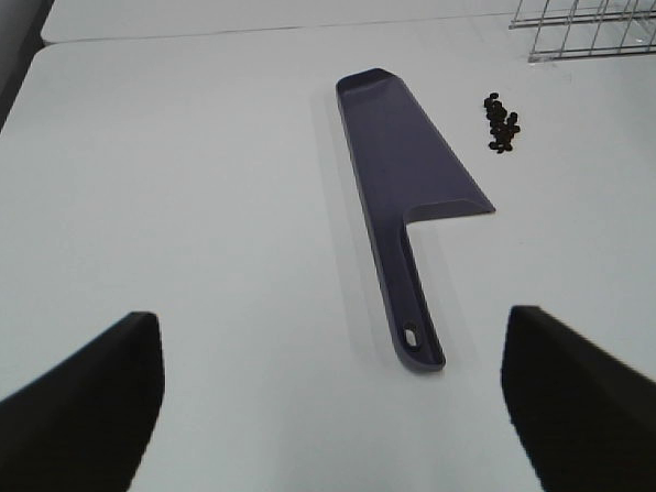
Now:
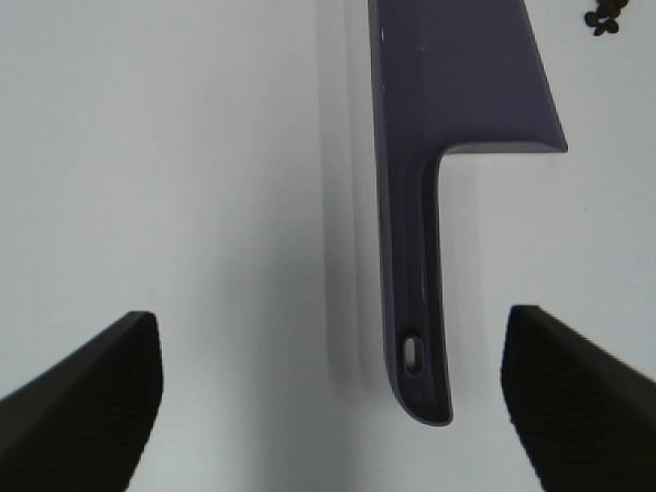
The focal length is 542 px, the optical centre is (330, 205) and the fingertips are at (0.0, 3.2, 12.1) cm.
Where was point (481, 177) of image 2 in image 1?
[440, 233]
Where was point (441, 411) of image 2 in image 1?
[437, 362]
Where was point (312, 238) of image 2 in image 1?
[330, 276]
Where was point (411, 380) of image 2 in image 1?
[413, 352]
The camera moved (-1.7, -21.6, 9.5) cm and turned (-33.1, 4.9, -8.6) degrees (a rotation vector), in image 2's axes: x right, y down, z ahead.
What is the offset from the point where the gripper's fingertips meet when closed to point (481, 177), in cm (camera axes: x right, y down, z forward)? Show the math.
Same point in image 1: (440, 233)
Lens distortion: small
Without the rotation = (440, 233) rotated by (33.1, -4.9, 8.6) degrees = (424, -90)
Disparity in y = -90 - 177 = -267 px
Pixels from centre = -90 - 205 = -295 px
Depth = (focal length * move down - pixels from centre * move ahead) / disparity = (542 * (-21.6) - (-295) * 9.5) / (-267) = (-11707.2 - (-2802.5)) / (-267) = -8904.7 / (-267) = 33.4 cm
Right of the camera = (x - centre x) * depth / focal length = (481 - 330) * 33.4 / 542 = 9.3 cm
Down from the camera = (y - centre y) * depth / focal length = (177 - 205) * 33.4 / 542 = -1.7 cm
From the fingertips = (right, down, depth) - fingertips = (9.3, -1.7, 33.4) - (0.0, 3.2, 12.1) = (9.3, -4.9, 21.3) cm
Would the fingertips close on that exact spot? no
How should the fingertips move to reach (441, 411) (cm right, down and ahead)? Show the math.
Same point in image 1: (437, 362)
Lens distortion: small
Without the rotation = (437, 362) rotated by (33.1, -4.9, 8.6) degrees = (388, 52)
Disparity in y = 52 - 411 = -359 px
Pixels from centre = 52 - 205 = -153 px
Depth = (focal length * move down - pixels from centre * move ahead) / disparity = (542 * (-21.6) - (-153) * 9.5) / (-359) = (-11707.2 - (-1453.5)) / (-359) = -10253.7 / (-359) = 28.6 cm
Right of the camera = (x - centre x) * depth / focal length = (441 - 330) * 28.6 / 542 = 5.9 cm
Down from the camera = (y - centre y) * depth / focal length = (411 - 205) * 28.6 / 542 = 10.9 cm
From the fingertips = (right, down, depth) - fingertips = (5.9, 10.9, 28.6) - (0.0, 3.2, 12.1) = (5.9, 7.7, 16.5) cm
Would the fingertips close on that exact spot? no
